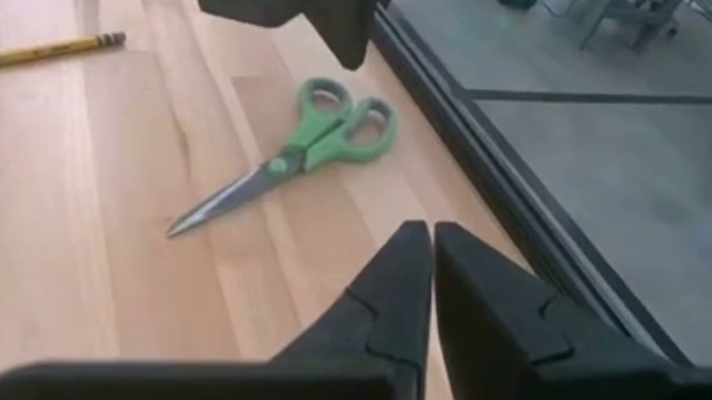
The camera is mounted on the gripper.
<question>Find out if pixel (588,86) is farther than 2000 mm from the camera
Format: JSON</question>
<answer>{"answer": true}</answer>
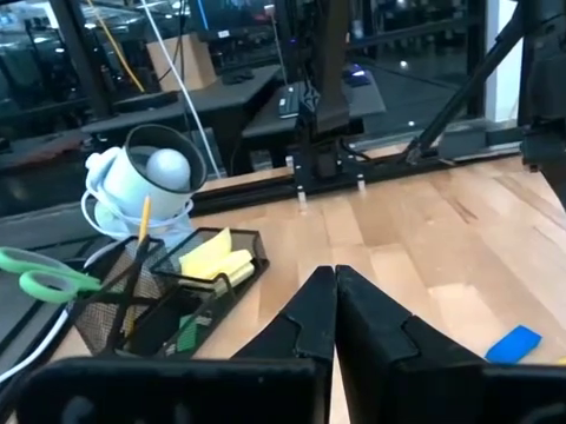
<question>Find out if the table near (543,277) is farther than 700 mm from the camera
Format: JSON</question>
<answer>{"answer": false}</answer>
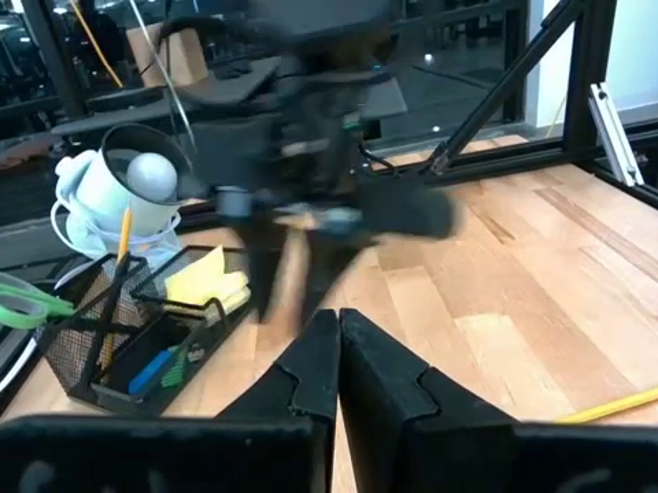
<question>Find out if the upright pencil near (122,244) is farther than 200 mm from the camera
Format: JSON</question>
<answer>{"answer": true}</answer>
